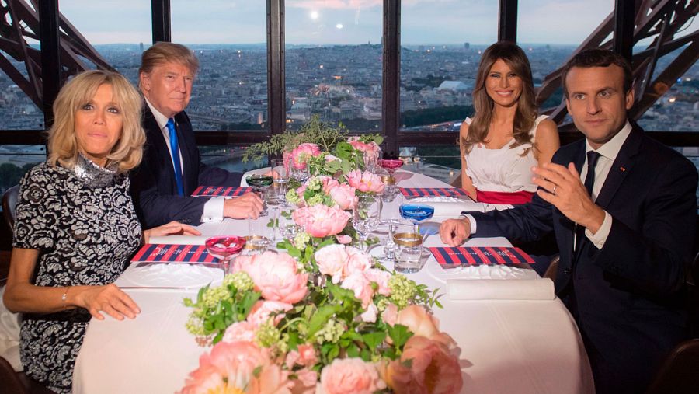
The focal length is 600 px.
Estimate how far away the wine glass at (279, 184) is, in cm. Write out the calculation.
Opposite edges: (279, 158), (279, 204)
Real size ~ 24.0 cm
Apparent size = 204 - 158 = 46 px
Distance from the camera = focal length * real size / apparent size = 600 * 24.0 / 46 = 313.0 cm
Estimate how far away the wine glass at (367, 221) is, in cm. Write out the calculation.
Opposite edges: (369, 193), (361, 249)
Real size ~ 19.6 cm
Apparent size = sqrt((369 - 361)**2 + (249 - 193)**2) = 57 px
Distance from the camera = focal length * real size / apparent size = 600 * 19.6 / 57 = 206.3 cm
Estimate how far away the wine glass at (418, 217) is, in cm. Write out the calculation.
Opposite edges: (399, 207), (434, 210)
Real size ~ 14.9 cm
Apparent size = sqrt((434 - 399)**2 + (210 - 207)**2) = 35 px
Distance from the camera = focal length * real size / apparent size = 600 * 14.9 / 35 = 255.4 cm
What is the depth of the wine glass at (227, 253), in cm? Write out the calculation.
Opposite edges: (205, 245), (245, 245)
Real size ~ 13.4 cm
Apparent size = 245 - 205 = 40 px
Distance from the camera = focal length * real size / apparent size = 600 * 13.4 / 40 = 201.0 cm
